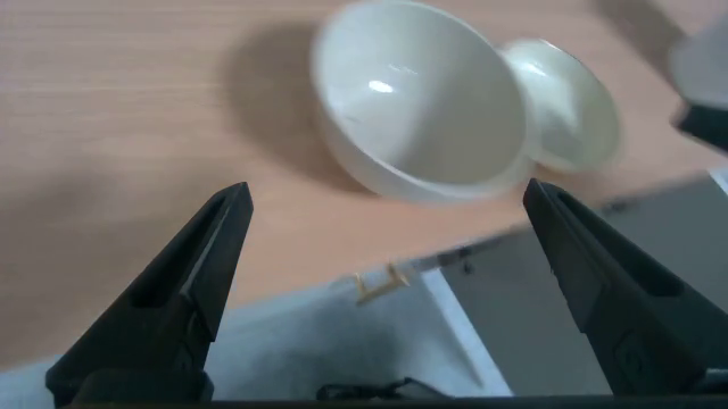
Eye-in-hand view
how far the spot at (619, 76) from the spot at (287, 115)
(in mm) 389 mm
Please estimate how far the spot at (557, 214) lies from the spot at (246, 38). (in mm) 217 mm
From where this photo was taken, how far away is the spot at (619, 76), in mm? 404 mm
